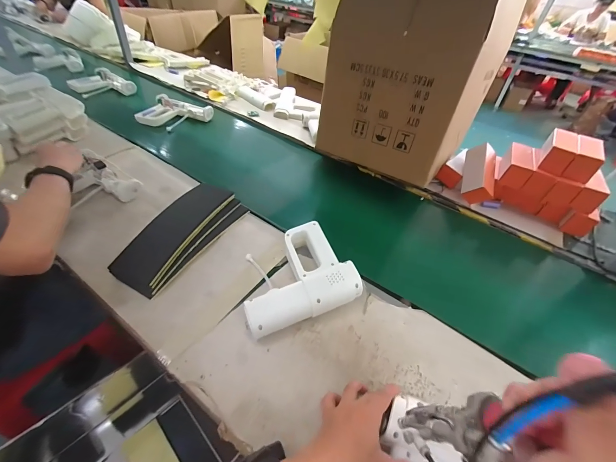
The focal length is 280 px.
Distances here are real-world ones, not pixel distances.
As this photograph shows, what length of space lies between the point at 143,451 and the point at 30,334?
56.1 centimetres

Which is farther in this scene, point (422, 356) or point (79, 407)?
point (79, 407)

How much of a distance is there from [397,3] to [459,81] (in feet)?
0.714

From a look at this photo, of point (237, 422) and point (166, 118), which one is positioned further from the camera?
point (166, 118)

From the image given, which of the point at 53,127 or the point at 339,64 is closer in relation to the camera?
the point at 339,64

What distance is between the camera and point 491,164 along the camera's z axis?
81.0 cm

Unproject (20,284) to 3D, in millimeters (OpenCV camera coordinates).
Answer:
(-569, 107, 555)

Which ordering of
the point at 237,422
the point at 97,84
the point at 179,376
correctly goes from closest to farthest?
the point at 237,422 → the point at 179,376 → the point at 97,84

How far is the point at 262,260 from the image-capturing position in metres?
0.595

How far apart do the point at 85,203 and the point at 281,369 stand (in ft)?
1.994

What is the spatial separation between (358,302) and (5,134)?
1160 mm

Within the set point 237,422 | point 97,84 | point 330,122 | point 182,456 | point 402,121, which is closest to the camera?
point 237,422

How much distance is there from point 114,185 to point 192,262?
325 millimetres

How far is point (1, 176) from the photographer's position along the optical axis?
2.191 ft

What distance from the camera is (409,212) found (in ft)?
3.081

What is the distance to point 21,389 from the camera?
722 millimetres

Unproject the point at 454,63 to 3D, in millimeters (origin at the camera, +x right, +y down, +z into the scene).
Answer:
(325, -371, 620)

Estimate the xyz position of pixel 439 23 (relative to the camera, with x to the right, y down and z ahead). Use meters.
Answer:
(0.282, -0.445, 0.601)

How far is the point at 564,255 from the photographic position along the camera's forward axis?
71.0cm

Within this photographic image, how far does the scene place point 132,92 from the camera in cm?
128.4

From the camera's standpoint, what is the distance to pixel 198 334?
49.7 centimetres

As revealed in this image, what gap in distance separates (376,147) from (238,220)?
434 millimetres

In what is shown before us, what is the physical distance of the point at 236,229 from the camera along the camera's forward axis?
2.185ft
